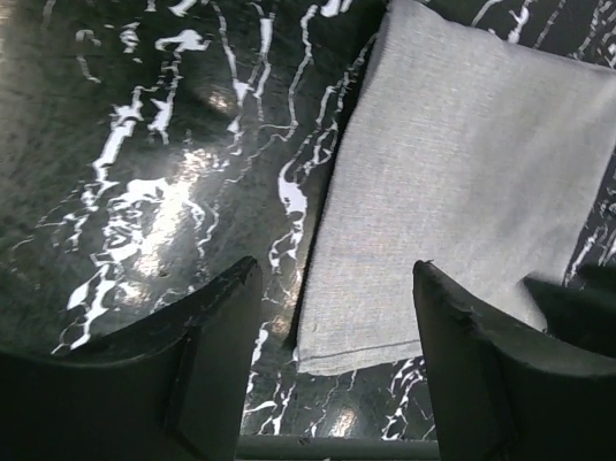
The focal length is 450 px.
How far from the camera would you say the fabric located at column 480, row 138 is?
0.316 m
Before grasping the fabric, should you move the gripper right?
Yep
